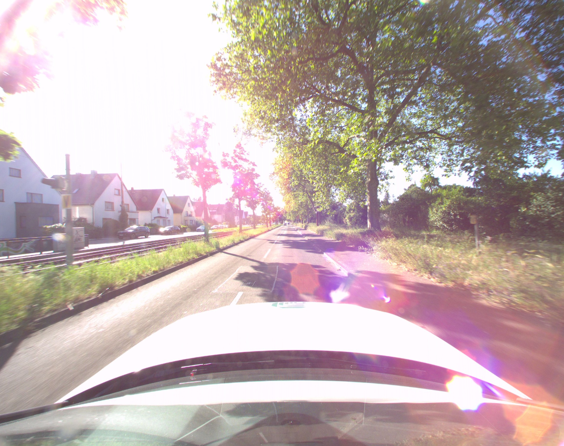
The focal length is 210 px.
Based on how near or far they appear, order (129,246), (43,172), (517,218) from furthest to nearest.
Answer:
1. (43,172)
2. (129,246)
3. (517,218)

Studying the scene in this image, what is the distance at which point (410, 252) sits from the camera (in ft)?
19.5

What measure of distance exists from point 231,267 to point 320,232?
16092mm

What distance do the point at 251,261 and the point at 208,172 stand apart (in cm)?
664

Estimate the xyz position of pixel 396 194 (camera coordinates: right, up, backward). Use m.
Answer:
(10.62, 2.62, -20.28)

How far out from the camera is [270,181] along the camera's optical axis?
36.8 metres

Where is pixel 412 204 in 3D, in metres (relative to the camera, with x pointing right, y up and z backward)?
(11.02, 1.47, -18.43)

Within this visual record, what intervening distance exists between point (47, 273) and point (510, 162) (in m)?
16.7

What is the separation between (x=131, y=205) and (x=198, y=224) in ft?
72.4

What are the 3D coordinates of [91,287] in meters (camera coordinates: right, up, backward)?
(-4.11, -1.37, -4.45)

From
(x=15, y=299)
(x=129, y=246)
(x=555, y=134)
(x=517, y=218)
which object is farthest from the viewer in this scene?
(x=129, y=246)

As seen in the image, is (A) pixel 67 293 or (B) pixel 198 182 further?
(B) pixel 198 182

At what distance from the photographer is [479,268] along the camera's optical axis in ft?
13.1

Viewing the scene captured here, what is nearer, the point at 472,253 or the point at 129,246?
the point at 472,253

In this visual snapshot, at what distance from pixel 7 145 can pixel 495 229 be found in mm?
17420

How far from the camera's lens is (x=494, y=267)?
11.8ft

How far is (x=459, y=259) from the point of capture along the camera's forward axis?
16.3 feet

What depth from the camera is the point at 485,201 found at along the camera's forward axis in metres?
11.3

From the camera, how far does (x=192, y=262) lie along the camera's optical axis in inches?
330

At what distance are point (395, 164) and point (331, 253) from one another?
15.8 feet

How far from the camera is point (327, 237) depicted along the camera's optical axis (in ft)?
58.8

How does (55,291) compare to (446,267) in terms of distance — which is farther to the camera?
(446,267)

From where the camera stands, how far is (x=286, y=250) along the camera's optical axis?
37.9 ft
